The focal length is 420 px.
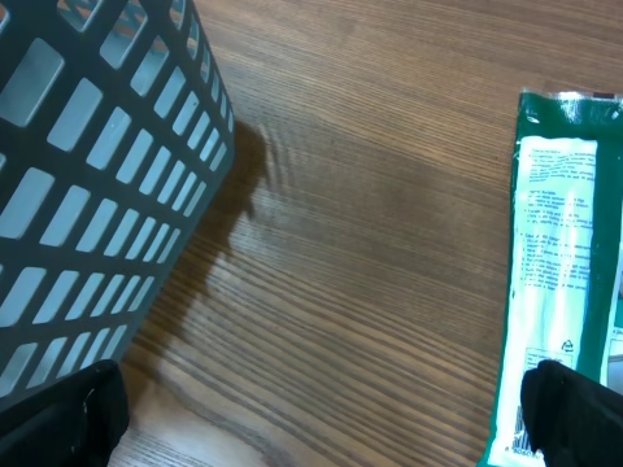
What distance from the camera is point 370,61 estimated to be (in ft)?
1.158

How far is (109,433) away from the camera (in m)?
0.090

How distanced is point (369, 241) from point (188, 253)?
0.143 metres

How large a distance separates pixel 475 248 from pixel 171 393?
0.254m

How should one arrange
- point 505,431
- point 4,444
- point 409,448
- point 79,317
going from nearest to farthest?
1. point 4,444
2. point 79,317
3. point 505,431
4. point 409,448

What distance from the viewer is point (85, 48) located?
0.147 metres

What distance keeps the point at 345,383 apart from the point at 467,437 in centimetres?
9.2

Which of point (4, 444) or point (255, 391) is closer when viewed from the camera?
point (4, 444)

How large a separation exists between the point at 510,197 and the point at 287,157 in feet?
0.580

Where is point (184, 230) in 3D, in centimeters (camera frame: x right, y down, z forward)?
(-8.9, -0.2, 30.3)

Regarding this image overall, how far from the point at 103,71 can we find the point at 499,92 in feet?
0.960

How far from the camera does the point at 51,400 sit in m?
0.074

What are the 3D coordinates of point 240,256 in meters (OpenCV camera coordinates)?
(-0.055, 0.018, 0.334)

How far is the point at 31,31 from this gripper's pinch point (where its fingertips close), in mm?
131

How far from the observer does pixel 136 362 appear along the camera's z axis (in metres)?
0.330

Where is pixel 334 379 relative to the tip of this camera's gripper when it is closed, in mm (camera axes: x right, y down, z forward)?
(13, 73, 212)

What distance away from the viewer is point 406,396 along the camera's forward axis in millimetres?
298

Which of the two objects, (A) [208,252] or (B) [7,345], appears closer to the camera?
(B) [7,345]

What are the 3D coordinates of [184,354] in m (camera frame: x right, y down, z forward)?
(-0.096, 0.093, 0.326)

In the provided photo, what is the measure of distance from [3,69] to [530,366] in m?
0.308

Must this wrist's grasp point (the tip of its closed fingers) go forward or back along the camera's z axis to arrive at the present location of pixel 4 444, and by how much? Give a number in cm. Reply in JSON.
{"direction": "back", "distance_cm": 3.2}

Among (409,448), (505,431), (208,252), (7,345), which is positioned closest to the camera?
(7,345)

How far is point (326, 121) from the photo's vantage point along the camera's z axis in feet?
1.139

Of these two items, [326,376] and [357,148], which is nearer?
[326,376]

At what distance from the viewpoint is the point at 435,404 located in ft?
0.966

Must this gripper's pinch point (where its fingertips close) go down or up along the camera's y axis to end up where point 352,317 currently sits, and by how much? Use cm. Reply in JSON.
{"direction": "down", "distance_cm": 2.8}

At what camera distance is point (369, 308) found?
313 millimetres
